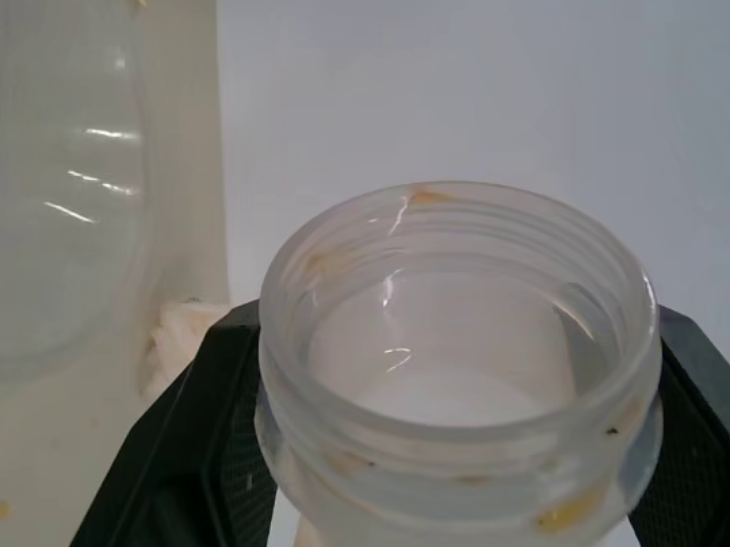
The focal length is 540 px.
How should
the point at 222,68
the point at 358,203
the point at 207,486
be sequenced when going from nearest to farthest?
the point at 207,486 → the point at 358,203 → the point at 222,68

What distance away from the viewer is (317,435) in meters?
0.07

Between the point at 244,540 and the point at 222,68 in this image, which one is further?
the point at 222,68

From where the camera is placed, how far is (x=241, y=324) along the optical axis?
77 mm

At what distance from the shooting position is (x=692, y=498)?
0.213ft

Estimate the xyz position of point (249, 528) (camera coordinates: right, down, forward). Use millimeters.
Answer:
(-15, 32, 68)

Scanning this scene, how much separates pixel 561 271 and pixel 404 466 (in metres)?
0.04

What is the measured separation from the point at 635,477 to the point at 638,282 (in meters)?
0.03

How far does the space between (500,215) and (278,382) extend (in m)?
0.04

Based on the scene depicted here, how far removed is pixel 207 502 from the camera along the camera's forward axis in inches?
2.42

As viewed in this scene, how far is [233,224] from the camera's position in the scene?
1.842 feet

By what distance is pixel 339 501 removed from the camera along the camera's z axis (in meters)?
0.07

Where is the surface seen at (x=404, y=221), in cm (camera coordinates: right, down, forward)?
(0.6, -0.9, 8.7)

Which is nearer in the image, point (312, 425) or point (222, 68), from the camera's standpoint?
point (312, 425)

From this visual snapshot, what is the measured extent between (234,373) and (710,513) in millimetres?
60

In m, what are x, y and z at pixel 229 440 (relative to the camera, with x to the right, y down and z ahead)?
(-0.016, 0.020, 0.064)

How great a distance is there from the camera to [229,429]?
0.06 m

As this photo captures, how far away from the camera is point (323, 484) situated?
0.222ft

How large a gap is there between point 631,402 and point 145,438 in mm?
61

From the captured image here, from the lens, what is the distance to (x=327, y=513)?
0.07 metres

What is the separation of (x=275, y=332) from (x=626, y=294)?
1.94 inches

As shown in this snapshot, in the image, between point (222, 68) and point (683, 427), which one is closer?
point (683, 427)

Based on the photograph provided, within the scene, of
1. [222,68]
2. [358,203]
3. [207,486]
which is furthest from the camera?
[222,68]
